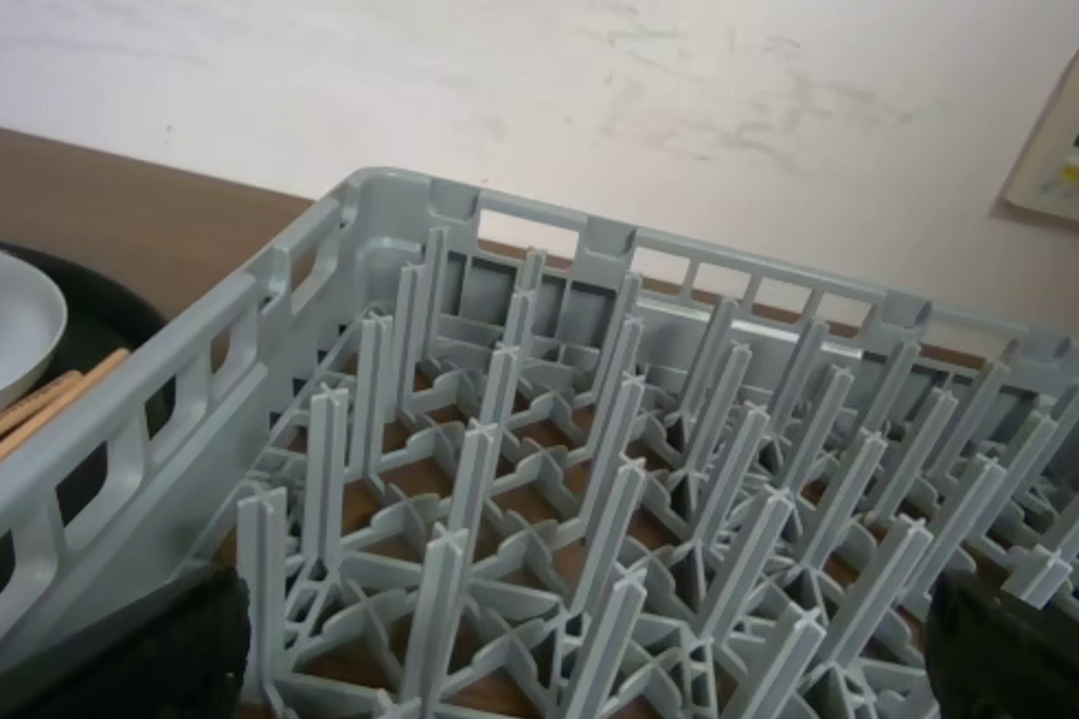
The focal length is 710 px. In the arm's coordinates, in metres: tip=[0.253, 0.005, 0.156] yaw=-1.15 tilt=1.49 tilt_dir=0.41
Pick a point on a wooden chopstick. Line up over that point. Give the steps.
Wooden chopstick: at (12, 417)
Where the gripper would land: below the picture
Offset right in the picture ≈ -0.226 m
Offset up in the picture ≈ 0.186 m
Picture right, in the arm's axes = (cos(yaw), sin(yaw)) = (cos(-1.15), sin(-1.15)) = (0.408, -0.913)
Picture up, in the arm's axes = (-sin(yaw), cos(yaw)) = (0.913, 0.408)
Move = offset right · picture right + offset up · picture up = -0.226 · (0.408, -0.913) + 0.186 · (0.913, 0.408) = (0.078, 0.282) m
Target = tip + move = (0.253, 0.005) + (0.078, 0.282) = (0.331, 0.287) m
Length of the move = √(0.078² + 0.282²) = 0.293 m
Lined up already (within 0.02 m)? 0.293 ≥ 0.02, so no
